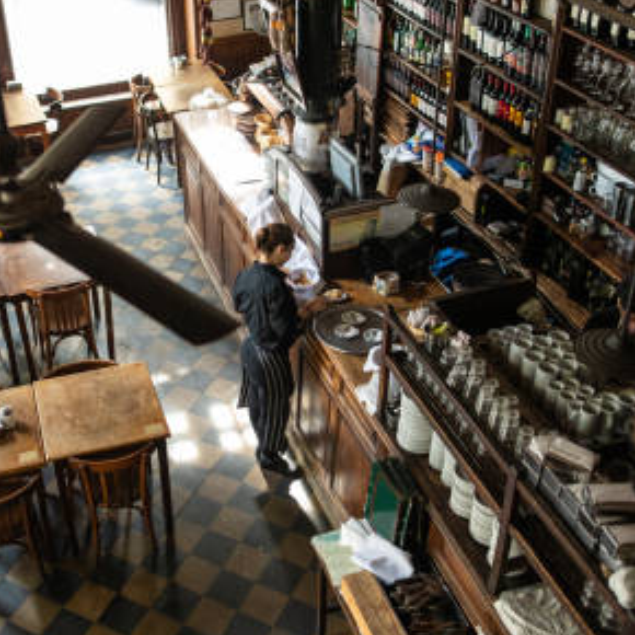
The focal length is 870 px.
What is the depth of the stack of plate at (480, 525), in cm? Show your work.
Edges: (486, 504), (478, 544)
Physical size: about 17.9 cm
Size in the image = sqrt((486 - 478)^2 + (544 - 504)^2) = 41 px
Depth = focal length * physical size / size in the image = 870 * 17.9 / 41 = 379.8 cm
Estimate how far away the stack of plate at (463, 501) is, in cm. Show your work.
Edges: (466, 479), (457, 516)
Physical size: about 17.5 cm
Size in the image = sqrt((466 - 457)^2 + (516 - 479)^2) = 38 px
Depth = focal length * physical size / size in the image = 870 * 17.5 / 38 = 400.7 cm
